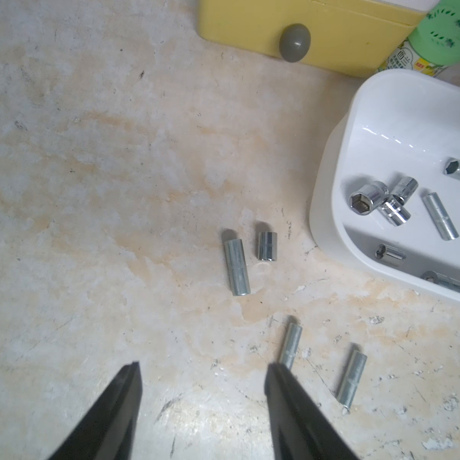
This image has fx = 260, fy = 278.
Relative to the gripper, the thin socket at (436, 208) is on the right.
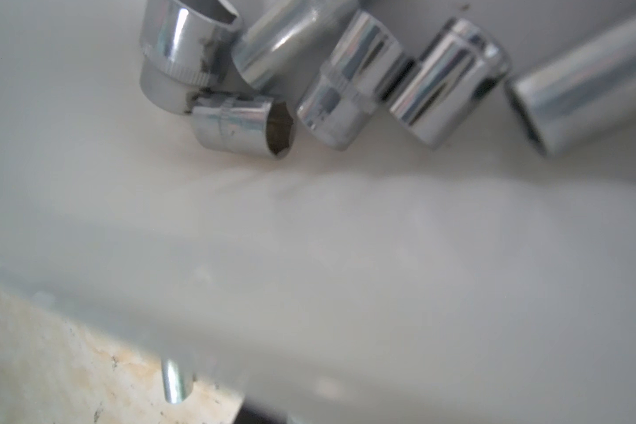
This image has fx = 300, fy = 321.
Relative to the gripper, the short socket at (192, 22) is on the left.
